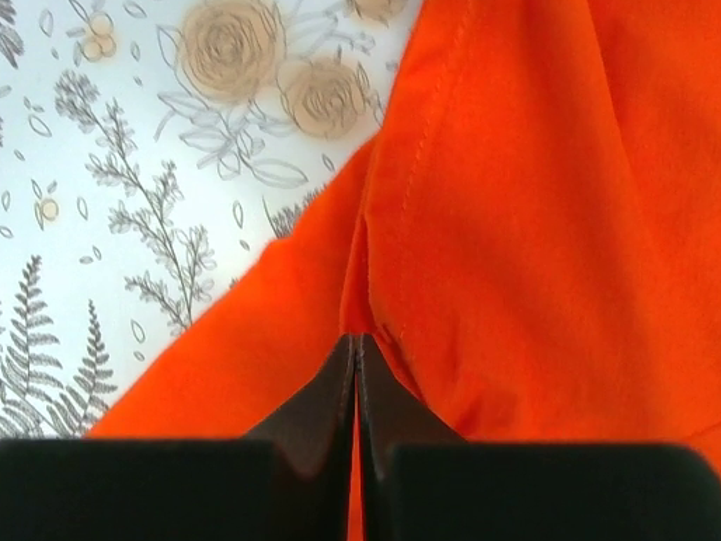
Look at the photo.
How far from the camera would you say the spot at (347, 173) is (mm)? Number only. 184
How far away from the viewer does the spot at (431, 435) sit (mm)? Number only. 82
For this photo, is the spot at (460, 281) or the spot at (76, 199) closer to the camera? spot at (460, 281)
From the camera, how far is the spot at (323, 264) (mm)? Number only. 184
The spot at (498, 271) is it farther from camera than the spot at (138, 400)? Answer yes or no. No
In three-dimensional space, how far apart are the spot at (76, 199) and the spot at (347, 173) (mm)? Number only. 106
